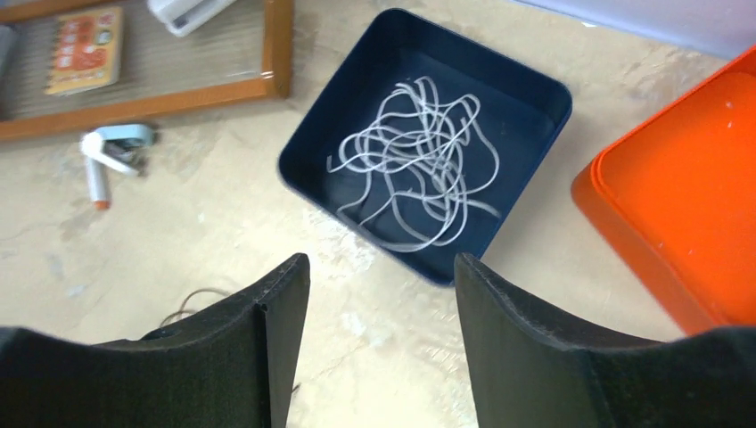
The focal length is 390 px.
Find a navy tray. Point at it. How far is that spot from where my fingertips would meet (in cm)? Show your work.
Where the fingertips would meet: pixel (381, 259), depth ≈ 15.0 cm
Navy tray: pixel (527, 107), depth ≈ 35.1 cm
Ahead = object depth - fingertip depth = 35.1 - 15.0 = 20.1 cm
Right of the fingertips ≈ 13.1 cm
Down from the fingertips ≈ -11.8 cm
Total distance = √(ahead² + right² + down²) = √(20.1² + 13.1² + (-11.8)²) = 26.7 cm
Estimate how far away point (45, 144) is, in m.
0.450
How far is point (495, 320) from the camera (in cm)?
9.4
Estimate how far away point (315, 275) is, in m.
0.361
